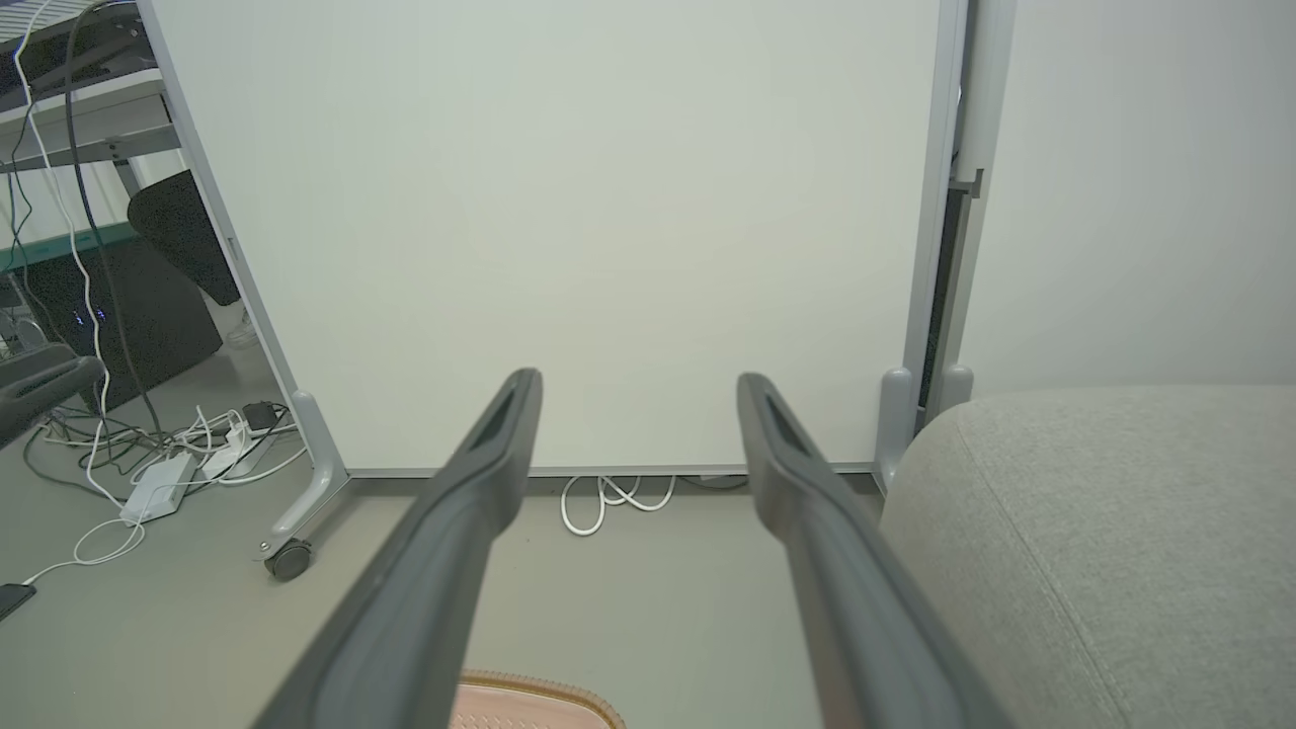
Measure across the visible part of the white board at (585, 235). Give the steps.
Real span ≈ 97.2 cm
Endpoints: (234, 235), (915, 235)
Span in the image = 915 − 234 = 681 px
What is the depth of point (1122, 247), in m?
0.596
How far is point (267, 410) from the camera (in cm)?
122.2
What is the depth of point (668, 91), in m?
0.586
